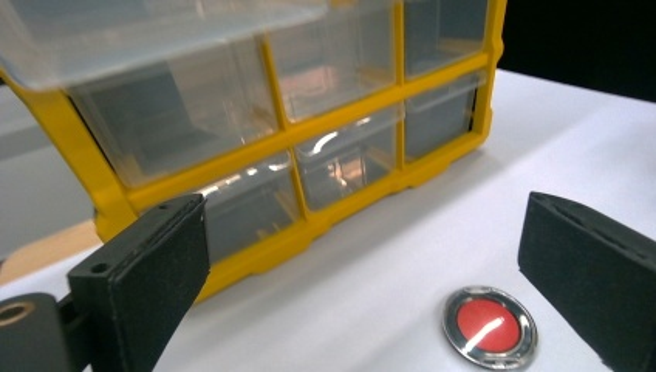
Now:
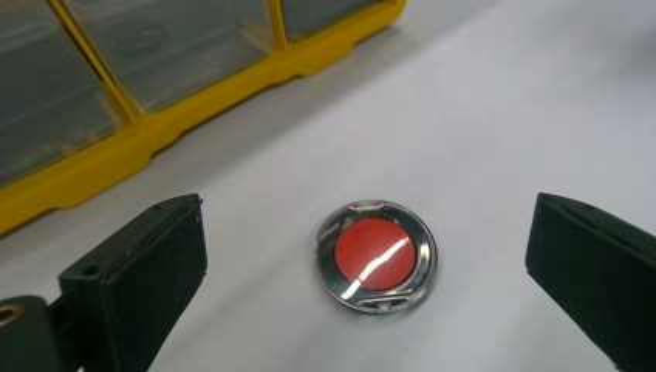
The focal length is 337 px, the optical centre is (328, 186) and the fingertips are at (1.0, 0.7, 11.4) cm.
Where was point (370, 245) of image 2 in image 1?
[484, 318]
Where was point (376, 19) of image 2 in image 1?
[467, 145]
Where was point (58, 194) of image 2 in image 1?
[254, 265]
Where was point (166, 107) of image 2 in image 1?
[323, 208]
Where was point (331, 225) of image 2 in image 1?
[453, 301]
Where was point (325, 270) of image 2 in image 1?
[451, 331]
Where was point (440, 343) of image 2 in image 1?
out of view
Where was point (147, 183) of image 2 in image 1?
[308, 261]
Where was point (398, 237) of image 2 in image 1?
[505, 315]
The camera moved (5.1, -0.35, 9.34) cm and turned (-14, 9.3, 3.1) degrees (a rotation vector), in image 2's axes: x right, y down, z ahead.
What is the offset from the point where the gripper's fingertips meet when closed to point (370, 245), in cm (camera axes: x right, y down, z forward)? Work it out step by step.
Same point in image 1: (484, 318)
Lens distortion: small
Without the rotation = (484, 318) rotated by (14, -9.3, -3.1) degrees = (419, 219)
Shift in x = 419 - 370 = 49 px
Pixels from centre = 419 - 328 = 91 px
Depth = (focal length * move right - pixels from centre * move ahead) / shift = (337 * 5.1 - 91 * 9.34) / 49 = (1718.7 - 849.94) / 49 = 868.76 / 49 = 17.7 cm
Right of the camera = (x - centre x) * depth / focal length = (370 - 328) * 17.7 / 337 = 2.2 cm
Down from the camera = (y - centre y) * depth / focal length = (245 - 186) * 17.7 / 337 = 3.1 cm
Offset = (right, down, depth) - fingertips = (2.2, 3.1, 17.7) - (1.0, 0.7, 11.4) = (1.2, 2.4, 6.3) cm
If I closed now, would that point be between the fingertips? no
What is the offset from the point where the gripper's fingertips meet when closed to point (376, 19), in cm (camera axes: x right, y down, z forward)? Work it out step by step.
Same point in image 1: (467, 145)
Lens distortion: small
Without the rotation = (467, 145) rotated by (14, -9.3, -3.1) degrees = (408, 55)
Shift in y = 55 - 19 = 36 px
Pixels from centre = 55 - 186 = -131 px
Depth = (focal length * move down - pixels from centre * move ahead) / shift = (337 * (-0.35) - (-131) * 9.34) / 36 = (-117.95 - (-1223.54)) / 36 = 1105.59 / 36 = 30.7 cm
Right of the camera = (x - centre x) * depth / focal length = (376 - 328) * 30.7 / 337 = 4.4 cm
Down from the camera = (y - centre y) * depth / focal length = (19 - 186) * 30.7 / 337 = -15.2 cm
Offset = (right, down, depth) - fingertips = (4.4, -15.2, 30.7) - (1.0, 0.7, 11.4) = (3.4, -15.9, 19.3) cm
If I closed now, would that point be between the fingertips? no
